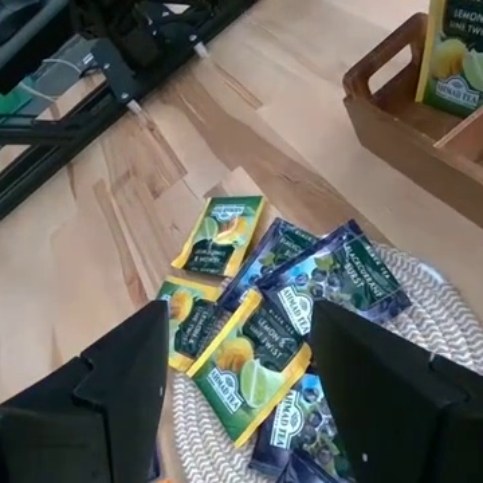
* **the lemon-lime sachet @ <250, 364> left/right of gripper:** Right.
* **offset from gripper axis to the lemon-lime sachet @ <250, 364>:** Right by 0.7 inches and down by 4.5 inches.
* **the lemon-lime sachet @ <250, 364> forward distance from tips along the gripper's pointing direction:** 5.3 inches.
